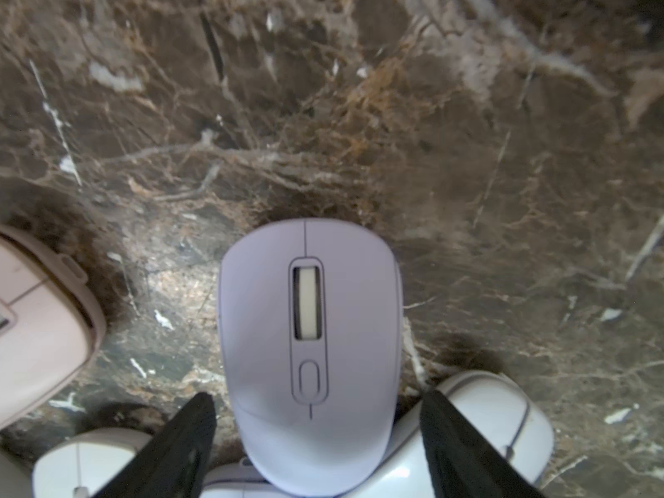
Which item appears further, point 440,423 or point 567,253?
point 567,253

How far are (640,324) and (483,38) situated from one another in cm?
12.2

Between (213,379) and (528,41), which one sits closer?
(528,41)

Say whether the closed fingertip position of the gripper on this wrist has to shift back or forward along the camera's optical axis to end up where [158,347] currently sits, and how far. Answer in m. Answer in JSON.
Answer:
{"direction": "forward", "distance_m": 0.017}

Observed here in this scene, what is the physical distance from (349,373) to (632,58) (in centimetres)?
12.1

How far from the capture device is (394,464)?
114mm

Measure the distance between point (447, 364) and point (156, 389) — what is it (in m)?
0.13

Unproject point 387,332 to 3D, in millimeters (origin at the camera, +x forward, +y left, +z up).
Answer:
(85, -16, -23)

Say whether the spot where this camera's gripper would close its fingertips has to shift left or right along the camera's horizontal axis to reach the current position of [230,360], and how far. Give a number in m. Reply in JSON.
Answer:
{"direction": "left", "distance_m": 0.026}

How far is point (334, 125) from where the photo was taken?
0.292ft

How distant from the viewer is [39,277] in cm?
8.1

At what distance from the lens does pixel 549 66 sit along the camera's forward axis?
0.285 ft

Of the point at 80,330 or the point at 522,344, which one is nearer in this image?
the point at 80,330

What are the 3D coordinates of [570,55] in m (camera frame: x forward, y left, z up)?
(0.086, -0.070, 0.054)

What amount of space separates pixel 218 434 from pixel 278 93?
0.14 meters

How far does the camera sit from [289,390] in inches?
3.28

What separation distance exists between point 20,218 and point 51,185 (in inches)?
0.73

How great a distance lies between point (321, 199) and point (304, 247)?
2.2 cm

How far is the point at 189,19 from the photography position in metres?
0.08

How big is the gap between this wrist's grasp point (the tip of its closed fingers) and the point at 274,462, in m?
0.02

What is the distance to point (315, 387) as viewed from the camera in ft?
0.27

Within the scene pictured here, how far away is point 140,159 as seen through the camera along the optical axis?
8.9 centimetres

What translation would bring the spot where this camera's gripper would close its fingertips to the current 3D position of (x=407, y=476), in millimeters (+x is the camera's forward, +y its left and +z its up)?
(16, -34, -33)

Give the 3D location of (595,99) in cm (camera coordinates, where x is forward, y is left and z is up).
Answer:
(9.1, -8.1, 4.3)

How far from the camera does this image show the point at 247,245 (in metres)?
0.08
